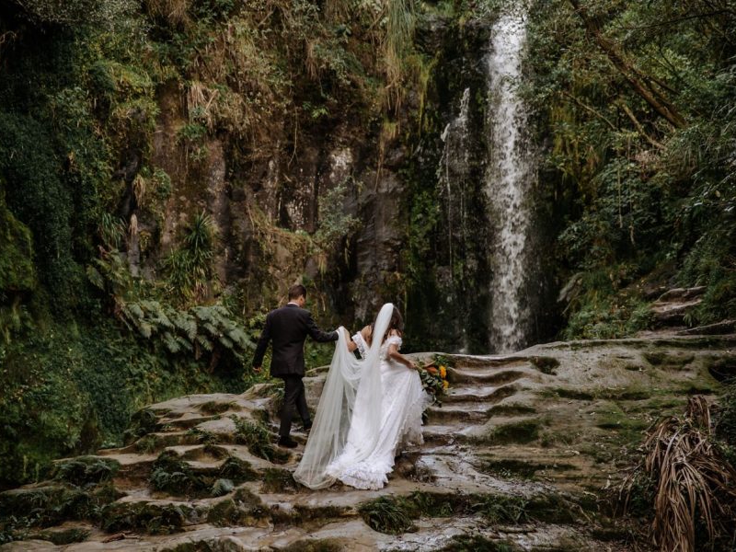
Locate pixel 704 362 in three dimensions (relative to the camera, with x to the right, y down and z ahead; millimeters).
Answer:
(4481, 1158, 7964)

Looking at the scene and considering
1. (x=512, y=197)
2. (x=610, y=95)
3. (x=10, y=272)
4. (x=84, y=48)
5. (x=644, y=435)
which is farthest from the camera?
(x=512, y=197)

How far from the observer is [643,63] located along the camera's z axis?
10994 mm

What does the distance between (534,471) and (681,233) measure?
7.53 metres

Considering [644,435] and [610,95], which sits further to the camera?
[610,95]

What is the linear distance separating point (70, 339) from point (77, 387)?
82 centimetres

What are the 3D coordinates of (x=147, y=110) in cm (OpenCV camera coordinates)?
(-444, -333, 1225)

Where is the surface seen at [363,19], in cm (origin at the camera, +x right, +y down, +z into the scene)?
(-11, -711, 1674)

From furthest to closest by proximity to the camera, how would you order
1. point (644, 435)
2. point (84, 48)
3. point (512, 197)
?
point (512, 197)
point (84, 48)
point (644, 435)

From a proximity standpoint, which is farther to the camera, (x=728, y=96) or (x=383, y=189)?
(x=383, y=189)

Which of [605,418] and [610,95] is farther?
[610,95]

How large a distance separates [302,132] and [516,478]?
1178cm

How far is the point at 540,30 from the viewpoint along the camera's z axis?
36.8 feet

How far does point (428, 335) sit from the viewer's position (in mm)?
15897

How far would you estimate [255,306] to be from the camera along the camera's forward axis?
46.2 feet

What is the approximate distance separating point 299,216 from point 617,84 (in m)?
7.97

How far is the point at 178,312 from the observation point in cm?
1189

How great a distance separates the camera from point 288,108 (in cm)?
1547

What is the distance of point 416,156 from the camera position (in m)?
16.7

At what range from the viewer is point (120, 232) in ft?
36.6

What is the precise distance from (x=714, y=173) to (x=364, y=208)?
8927 mm

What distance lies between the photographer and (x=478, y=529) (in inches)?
197

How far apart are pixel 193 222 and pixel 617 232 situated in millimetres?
9202
